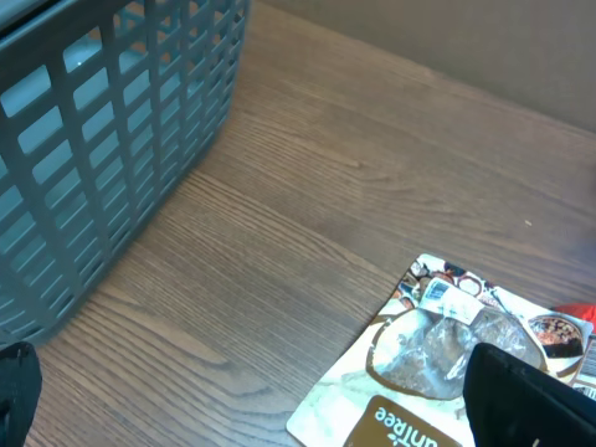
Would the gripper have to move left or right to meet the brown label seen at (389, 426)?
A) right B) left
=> A
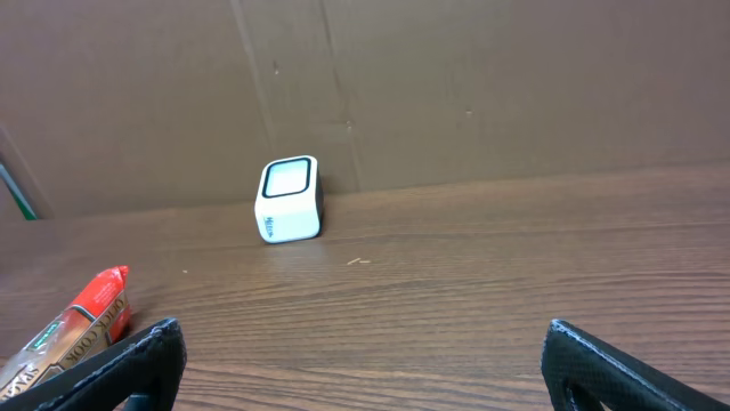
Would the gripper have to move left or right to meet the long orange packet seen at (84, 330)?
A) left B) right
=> A
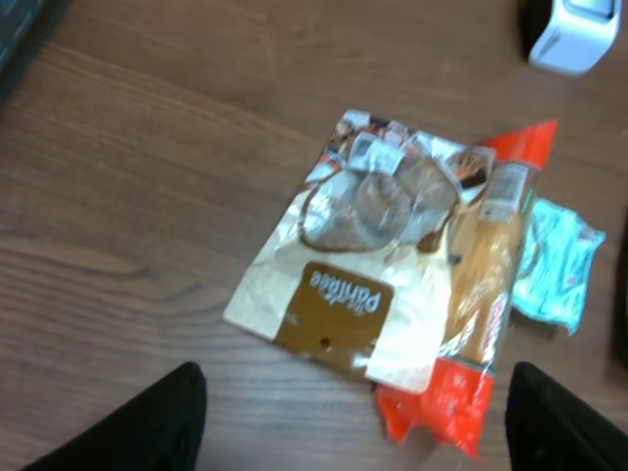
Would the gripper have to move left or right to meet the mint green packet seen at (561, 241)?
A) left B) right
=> B
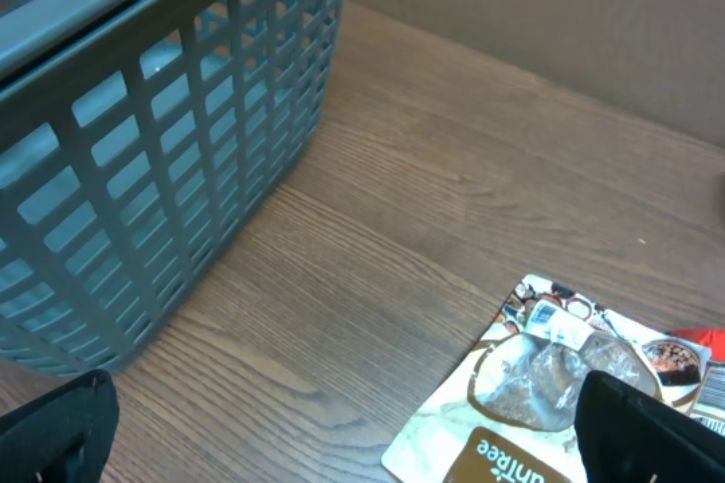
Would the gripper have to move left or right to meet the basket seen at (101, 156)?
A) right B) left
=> B
